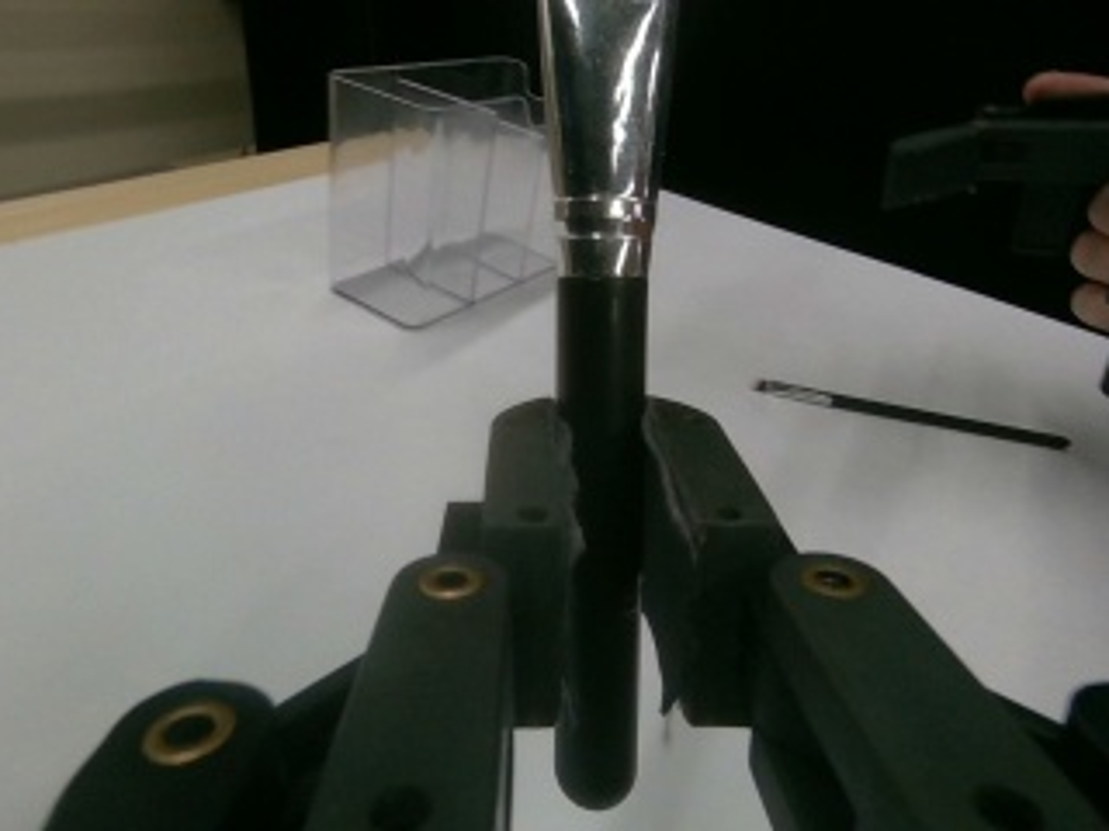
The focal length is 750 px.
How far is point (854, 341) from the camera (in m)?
0.408
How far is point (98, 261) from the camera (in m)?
0.348
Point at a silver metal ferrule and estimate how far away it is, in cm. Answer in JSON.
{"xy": [604, 36], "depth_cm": 7.6}
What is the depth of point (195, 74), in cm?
159.1
